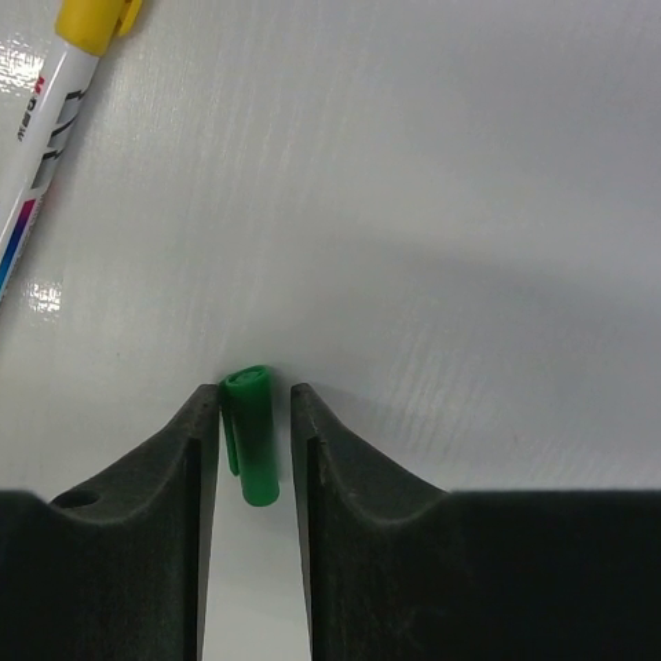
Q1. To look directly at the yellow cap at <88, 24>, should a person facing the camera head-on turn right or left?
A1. right

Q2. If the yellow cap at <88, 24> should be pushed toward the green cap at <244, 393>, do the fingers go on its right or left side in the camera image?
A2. left

